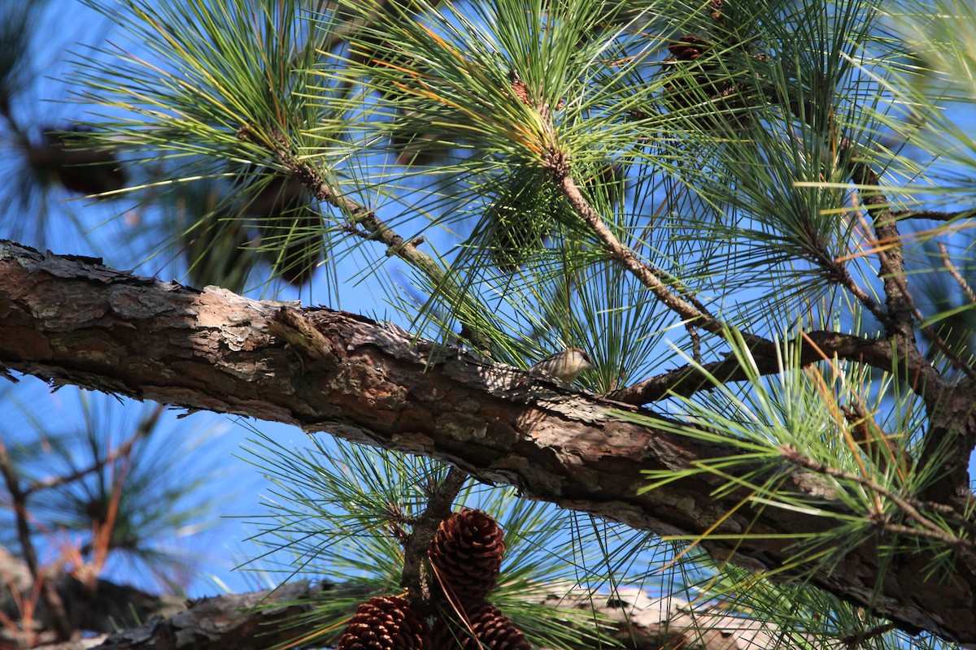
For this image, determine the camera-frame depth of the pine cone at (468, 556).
111.5 centimeters, roughly.
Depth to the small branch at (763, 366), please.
Maybe 101.9 centimeters.
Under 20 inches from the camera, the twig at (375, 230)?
nope
